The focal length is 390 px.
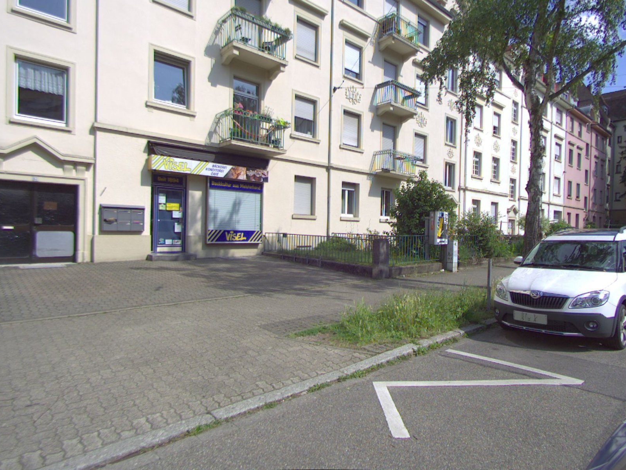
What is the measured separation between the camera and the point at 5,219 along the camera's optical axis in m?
10.4

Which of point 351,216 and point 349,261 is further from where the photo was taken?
point 351,216

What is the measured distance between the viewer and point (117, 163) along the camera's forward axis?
11.8m

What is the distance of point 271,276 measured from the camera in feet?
34.2

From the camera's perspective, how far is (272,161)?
606 inches

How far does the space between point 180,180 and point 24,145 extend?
4268mm

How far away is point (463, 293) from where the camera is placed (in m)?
8.16

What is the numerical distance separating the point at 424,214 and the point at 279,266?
18.1 feet

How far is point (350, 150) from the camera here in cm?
1823

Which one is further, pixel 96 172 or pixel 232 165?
pixel 232 165

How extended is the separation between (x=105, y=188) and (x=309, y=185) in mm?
8080

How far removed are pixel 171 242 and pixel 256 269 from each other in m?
3.57

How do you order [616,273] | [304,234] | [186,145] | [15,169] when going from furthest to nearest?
[304,234] → [186,145] → [15,169] → [616,273]

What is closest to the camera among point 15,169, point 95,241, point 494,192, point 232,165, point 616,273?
point 616,273

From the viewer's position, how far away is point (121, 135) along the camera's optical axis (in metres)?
11.9

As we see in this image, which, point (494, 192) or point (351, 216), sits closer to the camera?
point (351, 216)

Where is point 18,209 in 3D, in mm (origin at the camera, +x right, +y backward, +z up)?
(-7840, -10548, 644)

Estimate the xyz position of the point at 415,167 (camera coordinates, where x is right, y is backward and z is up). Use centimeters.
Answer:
(575, -2155, 364)

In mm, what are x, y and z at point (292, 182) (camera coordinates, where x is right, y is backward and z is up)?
(-853, -16085, 2075)

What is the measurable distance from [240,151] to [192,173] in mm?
2253

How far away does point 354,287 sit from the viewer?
925 cm

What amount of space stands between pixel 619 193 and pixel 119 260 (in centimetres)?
6106

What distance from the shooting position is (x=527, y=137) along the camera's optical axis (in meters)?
31.7
